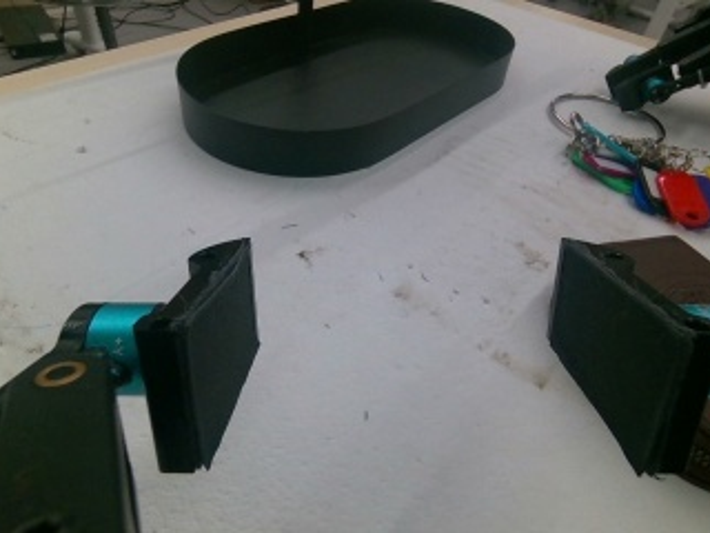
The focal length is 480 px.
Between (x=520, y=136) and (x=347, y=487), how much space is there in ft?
0.90

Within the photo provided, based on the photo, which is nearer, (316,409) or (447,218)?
(316,409)

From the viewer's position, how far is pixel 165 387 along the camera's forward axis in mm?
75

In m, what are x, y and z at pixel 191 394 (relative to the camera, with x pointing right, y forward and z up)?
(-0.025, 0.075, -0.020)

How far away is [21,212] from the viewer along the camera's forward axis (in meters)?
0.24

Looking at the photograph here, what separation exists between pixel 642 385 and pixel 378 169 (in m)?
0.23

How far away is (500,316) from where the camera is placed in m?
0.22

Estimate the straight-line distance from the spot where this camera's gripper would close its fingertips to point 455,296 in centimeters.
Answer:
11.6

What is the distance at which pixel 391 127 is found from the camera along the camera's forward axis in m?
0.29

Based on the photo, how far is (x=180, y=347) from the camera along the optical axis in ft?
0.24

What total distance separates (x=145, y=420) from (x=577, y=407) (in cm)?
16.2

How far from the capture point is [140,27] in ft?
6.83

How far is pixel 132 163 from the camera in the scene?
0.28 metres

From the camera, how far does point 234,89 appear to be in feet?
1.14

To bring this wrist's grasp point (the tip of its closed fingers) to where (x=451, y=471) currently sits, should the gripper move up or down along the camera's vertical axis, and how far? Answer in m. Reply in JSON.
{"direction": "down", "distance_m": 0.063}

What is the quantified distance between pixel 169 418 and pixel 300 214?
0.19 meters

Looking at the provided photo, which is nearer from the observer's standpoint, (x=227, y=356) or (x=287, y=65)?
(x=227, y=356)

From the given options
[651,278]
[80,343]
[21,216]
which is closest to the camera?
[80,343]

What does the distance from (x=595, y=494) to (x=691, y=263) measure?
116mm

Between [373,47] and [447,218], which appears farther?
[373,47]

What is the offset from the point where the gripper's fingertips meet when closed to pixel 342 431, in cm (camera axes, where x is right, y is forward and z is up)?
(-1.6, 5.8, -5.1)

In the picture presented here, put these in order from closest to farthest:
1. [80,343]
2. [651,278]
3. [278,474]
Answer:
[80,343]
[278,474]
[651,278]

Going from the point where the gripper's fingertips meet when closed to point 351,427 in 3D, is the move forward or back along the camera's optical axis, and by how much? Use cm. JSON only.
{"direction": "forward", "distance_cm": 6.0}

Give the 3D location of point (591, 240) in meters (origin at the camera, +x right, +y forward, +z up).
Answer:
(0.130, 0.262, 0.014)

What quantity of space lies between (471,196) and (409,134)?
0.204 ft

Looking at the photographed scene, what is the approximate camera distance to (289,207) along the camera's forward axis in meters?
0.26

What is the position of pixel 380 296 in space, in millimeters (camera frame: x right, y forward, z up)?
(12, 219, -14)
